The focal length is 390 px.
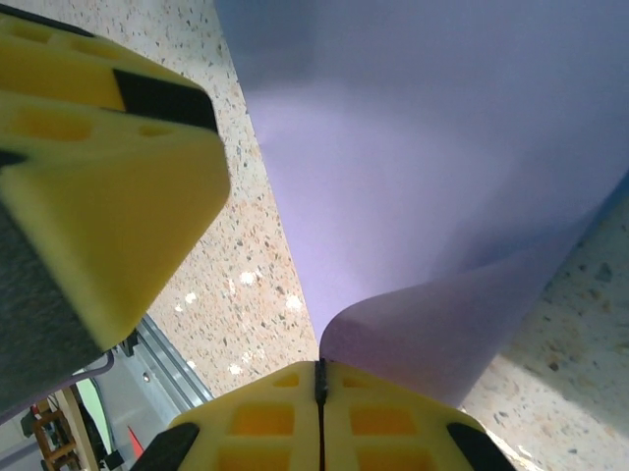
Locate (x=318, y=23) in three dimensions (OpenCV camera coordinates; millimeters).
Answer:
(1, -60, 106)

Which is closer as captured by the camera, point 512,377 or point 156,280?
point 156,280

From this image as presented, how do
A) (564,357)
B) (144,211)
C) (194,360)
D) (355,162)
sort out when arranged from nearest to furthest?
(144,211) → (564,357) → (355,162) → (194,360)

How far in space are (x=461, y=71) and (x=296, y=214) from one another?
0.239 feet

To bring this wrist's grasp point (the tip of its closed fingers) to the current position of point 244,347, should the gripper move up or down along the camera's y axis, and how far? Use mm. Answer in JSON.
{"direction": "down", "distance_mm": 22}

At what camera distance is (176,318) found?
0.863ft

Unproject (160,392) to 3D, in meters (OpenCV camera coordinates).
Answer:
(-0.142, 0.140, 0.349)

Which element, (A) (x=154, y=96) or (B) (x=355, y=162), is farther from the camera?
(B) (x=355, y=162)

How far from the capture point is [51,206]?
49 mm

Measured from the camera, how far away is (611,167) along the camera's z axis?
6.9cm

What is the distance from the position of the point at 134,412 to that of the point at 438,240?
50.2cm

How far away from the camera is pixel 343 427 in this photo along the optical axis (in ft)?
0.200

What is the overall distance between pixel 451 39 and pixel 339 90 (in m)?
0.034

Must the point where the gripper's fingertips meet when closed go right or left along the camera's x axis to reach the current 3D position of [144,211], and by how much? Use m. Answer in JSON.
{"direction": "left", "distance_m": 0.029}

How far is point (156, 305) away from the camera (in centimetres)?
28.8

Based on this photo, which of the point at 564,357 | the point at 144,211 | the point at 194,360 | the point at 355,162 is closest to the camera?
the point at 144,211

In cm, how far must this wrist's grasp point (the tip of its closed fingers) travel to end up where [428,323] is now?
3.1

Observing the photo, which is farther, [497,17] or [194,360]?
[194,360]

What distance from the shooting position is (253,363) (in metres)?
0.199

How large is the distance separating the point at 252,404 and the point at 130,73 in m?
0.073

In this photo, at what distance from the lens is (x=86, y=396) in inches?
29.94

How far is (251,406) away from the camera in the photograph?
0.227 ft

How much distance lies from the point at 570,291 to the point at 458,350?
0.100ft

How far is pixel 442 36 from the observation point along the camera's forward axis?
0.084 m

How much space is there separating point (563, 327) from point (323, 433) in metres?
0.059

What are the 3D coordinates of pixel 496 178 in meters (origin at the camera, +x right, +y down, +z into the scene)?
(0.040, -0.013, 0.084)

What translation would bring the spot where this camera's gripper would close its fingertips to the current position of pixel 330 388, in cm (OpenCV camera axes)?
(0.1, -0.6, -1.8)
